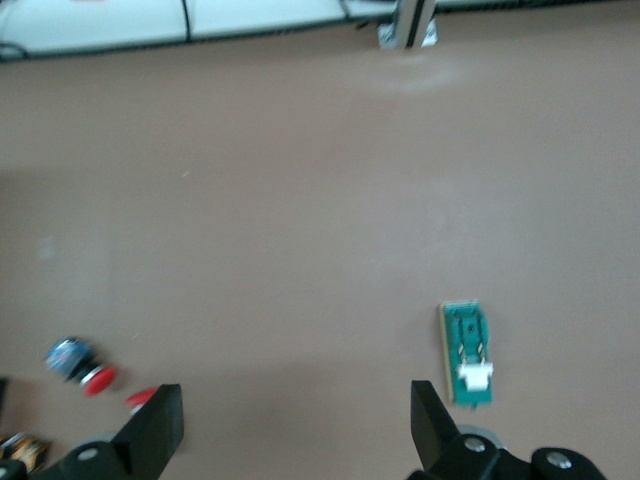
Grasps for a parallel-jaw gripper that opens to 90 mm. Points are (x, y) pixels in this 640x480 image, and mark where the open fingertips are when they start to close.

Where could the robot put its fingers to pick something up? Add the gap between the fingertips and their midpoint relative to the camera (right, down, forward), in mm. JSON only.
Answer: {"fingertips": [[61, 387], [102, 333]], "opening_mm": 85, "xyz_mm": [-313, 151, 497]}

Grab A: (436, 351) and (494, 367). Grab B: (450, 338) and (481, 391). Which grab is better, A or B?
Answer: A

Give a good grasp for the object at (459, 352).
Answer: [[437, 355], [489, 349]]

